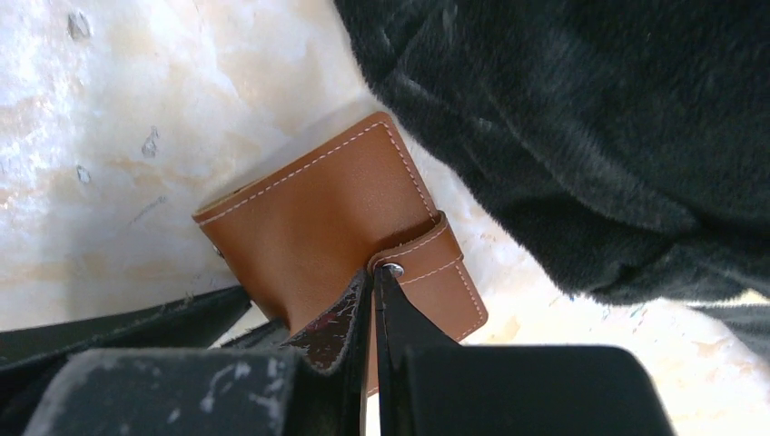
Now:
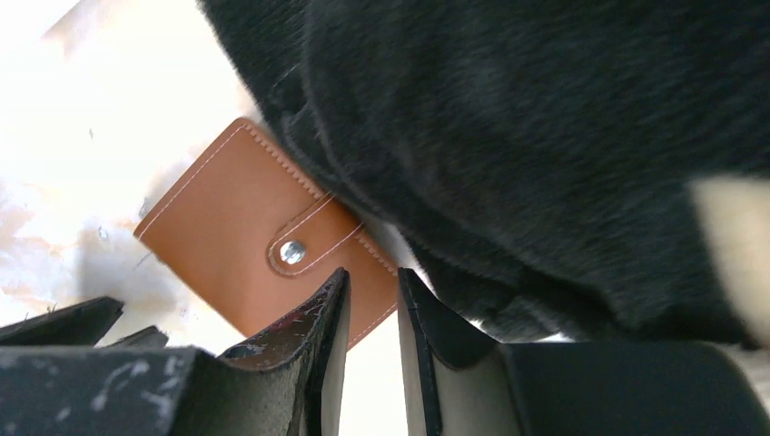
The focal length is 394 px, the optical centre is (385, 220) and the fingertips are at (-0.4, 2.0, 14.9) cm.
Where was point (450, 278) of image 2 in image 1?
[578, 241]
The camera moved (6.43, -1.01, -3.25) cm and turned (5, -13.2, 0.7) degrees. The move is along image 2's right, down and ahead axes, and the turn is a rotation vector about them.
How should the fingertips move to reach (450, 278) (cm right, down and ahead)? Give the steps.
Match in image 1: (578, 241)
Lens distortion: small
With the camera's turn undone = (578, 241) rotated by (-5, 13.2, -0.7) degrees = (711, 279)
Parallax in x = 711 - 450 = 261 px
Pixels from centre = 711 - 385 = 326 px
Depth = (focal length * move right - pixels from centre * move ahead) / parallax = (394 * 6.43 - 326 * (-3.25)) / 261 = (2533.42 - (-1059.5)) / 261 = 3592.92 / 261 = 13.8 cm
Right of the camera = (x - centre x) * depth / focal length = (450 - 385) * 13.8 / 394 = 2.3 cm
Down from the camera = (y - centre y) * depth / focal length = (278 - 220) * 13.8 / 394 = 2.0 cm
Offset = (right, down, depth) - fingertips = (2.3, 2.0, 13.8) - (-0.4, 2.0, 14.9) = (2.7, 0.0, -1.1) cm
Is that point where the fingertips would close? maybe
